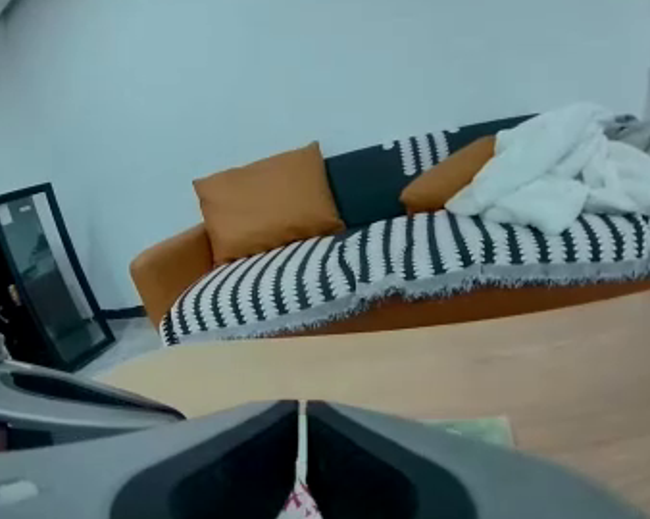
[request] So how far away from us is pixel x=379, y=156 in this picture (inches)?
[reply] 42.8 inches
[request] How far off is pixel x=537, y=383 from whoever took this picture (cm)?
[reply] 19.3 centimetres
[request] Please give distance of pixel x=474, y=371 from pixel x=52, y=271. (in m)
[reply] 1.857 metres
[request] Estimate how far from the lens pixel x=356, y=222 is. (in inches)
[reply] 44.9 inches
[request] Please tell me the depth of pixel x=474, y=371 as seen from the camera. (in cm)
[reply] 22.6 centimetres
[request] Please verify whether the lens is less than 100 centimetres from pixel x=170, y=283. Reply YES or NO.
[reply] YES
